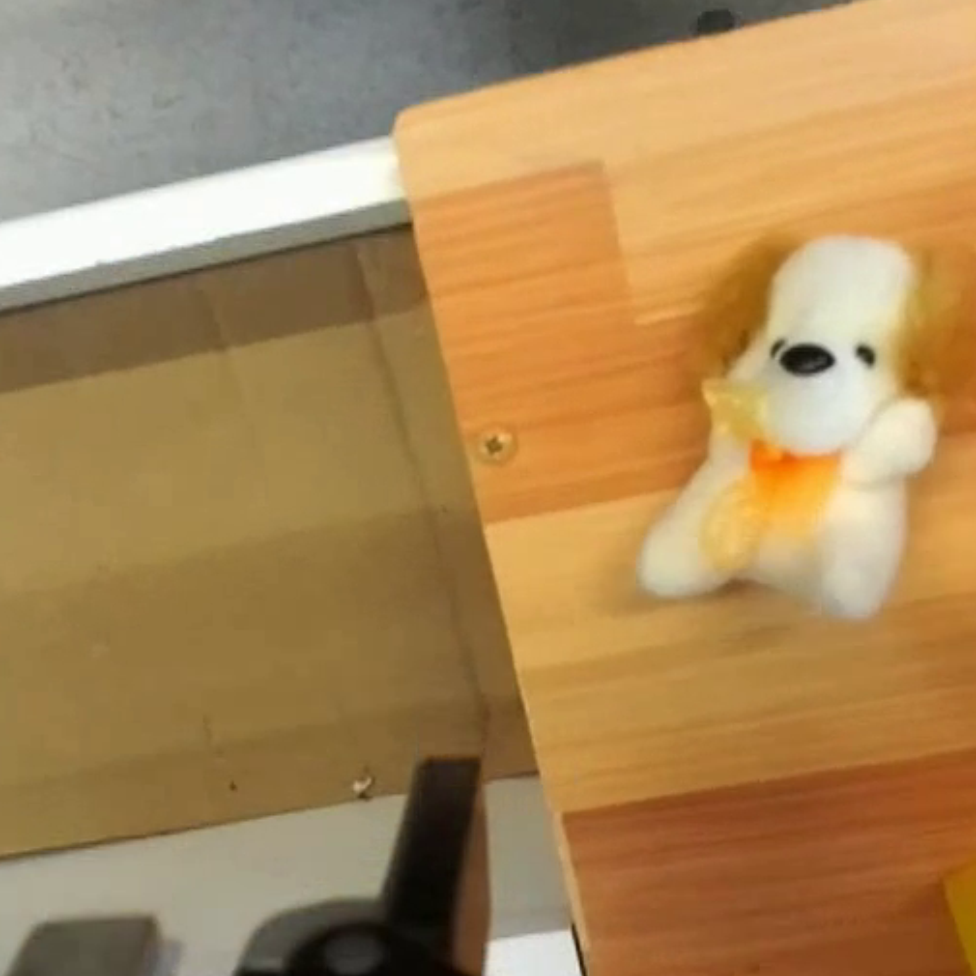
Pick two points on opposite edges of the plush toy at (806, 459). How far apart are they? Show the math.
Physical span ≈ 5.9 cm
Endpoints: (773, 584), (866, 239)
Apparent span = √((866 - 773)² + (584 - 239)²) = 357 px
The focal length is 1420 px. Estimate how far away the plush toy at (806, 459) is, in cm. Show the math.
Depth = focal length × physical span / apparent span = 1420 × 5.9 / 357 = 23.5 cm
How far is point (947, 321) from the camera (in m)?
0.234
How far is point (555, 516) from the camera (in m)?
0.270
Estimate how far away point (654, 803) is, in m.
0.282
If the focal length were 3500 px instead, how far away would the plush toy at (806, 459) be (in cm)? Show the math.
Depth = focal length × physical span / apparent span = 3500 × 5.9 / 357 = 57.8 cm
